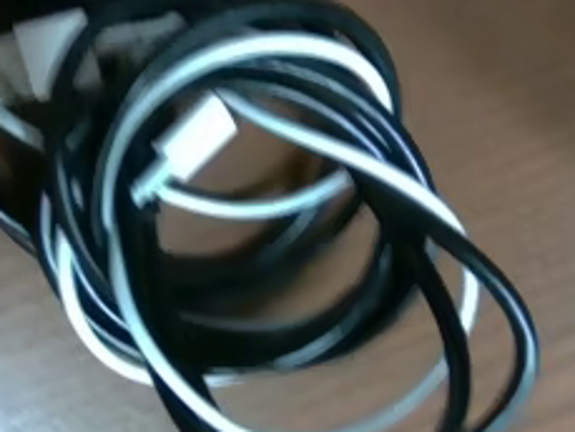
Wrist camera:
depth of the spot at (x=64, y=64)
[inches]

5.7

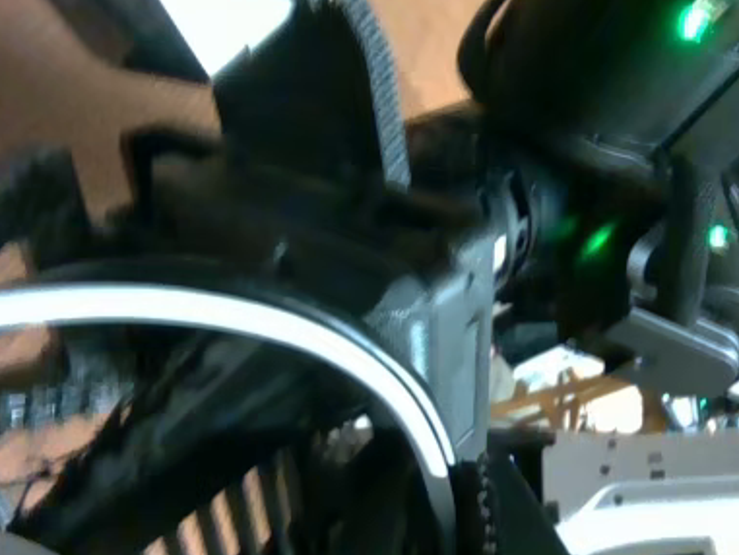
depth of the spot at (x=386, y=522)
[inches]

2.8

